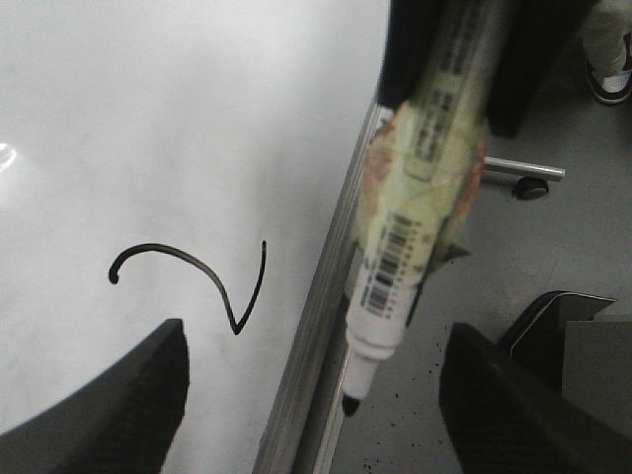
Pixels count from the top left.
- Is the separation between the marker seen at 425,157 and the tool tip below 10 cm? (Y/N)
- Y.
